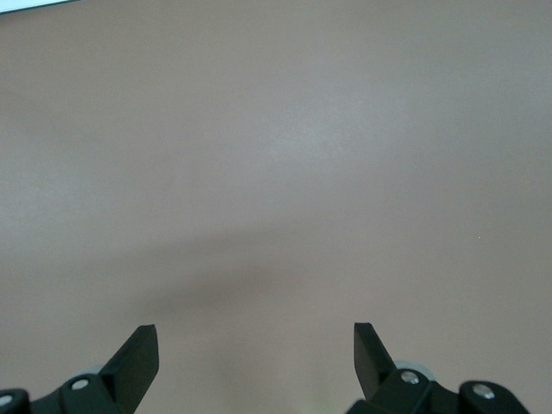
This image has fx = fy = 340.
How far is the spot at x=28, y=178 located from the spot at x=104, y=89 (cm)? 23.6 centimeters
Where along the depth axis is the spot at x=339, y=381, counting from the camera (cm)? 69.8 centimeters
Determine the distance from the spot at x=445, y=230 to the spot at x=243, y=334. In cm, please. 46.1 centimeters
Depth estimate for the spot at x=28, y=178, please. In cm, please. 66.1 centimeters
